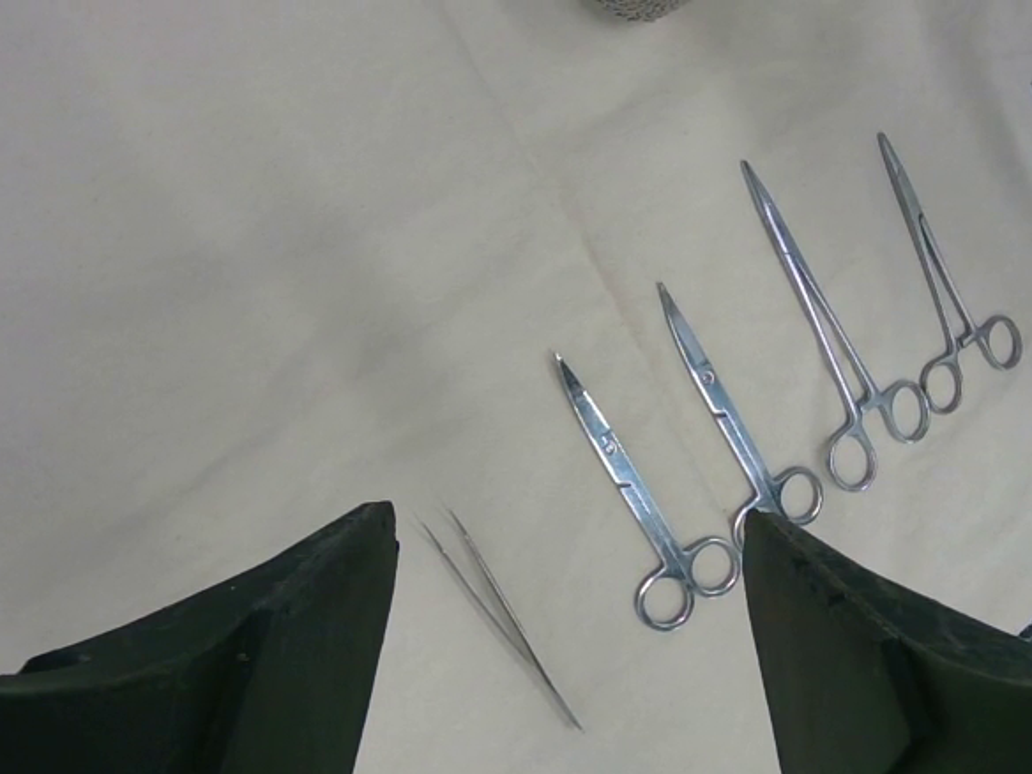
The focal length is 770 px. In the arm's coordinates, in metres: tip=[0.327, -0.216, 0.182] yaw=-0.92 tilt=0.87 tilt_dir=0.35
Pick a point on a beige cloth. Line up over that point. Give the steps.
Beige cloth: at (234, 230)
Spot straight below the gripper: (435, 451)
Error right in the picture ≈ -0.072 m
Error up in the picture ≈ 0.081 m
Picture right, in the arm's axes = (cos(yaw), sin(yaw)) = (cos(-0.92), sin(-0.92)) = (0.606, -0.796)
Picture up, in the arm's axes = (-sin(yaw), cos(yaw)) = (0.796, 0.606)
Move = error right · picture right + error up · picture up = -0.072 · (0.606, -0.796) + 0.081 · (0.796, 0.606) = (0.021, 0.106) m
Target = tip + move = (0.327, -0.216) + (0.021, 0.106) = (0.348, -0.110) m
Length of the move = √(0.021² + 0.106²) = 0.108 m
Lined up before the move (within 0.02 m)? 0.108 ≥ 0.02, so no
